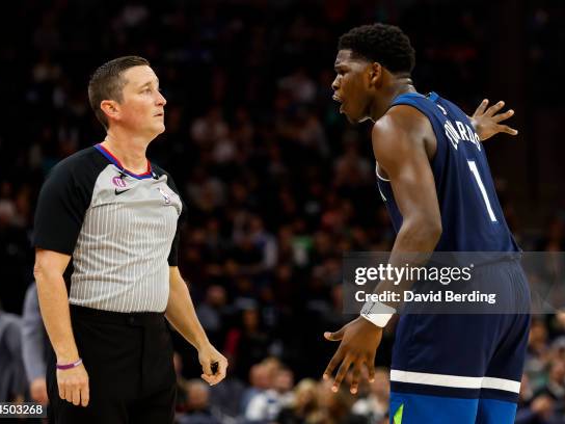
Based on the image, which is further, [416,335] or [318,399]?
[318,399]

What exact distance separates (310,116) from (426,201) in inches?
928

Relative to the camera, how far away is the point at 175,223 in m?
8.64

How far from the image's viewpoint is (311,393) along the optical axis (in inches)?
773

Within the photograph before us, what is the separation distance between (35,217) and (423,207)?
1.57 m

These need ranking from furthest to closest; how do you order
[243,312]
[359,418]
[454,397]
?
[243,312] > [359,418] > [454,397]

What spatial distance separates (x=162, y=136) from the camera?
95.4 feet

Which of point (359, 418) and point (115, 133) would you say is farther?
point (359, 418)

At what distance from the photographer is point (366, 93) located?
858 cm

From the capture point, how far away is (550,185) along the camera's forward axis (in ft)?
104

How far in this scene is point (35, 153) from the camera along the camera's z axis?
27224 millimetres

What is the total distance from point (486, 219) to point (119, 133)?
157cm

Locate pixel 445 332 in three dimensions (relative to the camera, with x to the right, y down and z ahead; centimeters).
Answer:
(64, 47, 792)

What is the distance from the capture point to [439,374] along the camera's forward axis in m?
7.88

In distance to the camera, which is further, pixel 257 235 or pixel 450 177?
pixel 257 235

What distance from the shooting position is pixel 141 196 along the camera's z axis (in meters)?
8.24

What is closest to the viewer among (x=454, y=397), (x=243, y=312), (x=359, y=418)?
(x=454, y=397)

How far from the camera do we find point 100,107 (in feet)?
27.7

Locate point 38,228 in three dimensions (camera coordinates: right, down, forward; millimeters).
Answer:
(-946, 63, 7806)

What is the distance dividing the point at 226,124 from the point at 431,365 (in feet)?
75.1

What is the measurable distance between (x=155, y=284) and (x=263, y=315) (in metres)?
15.8

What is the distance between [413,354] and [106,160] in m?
1.49

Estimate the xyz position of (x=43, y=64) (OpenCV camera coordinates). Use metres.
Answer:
(-3.54, -2.17, 29.71)
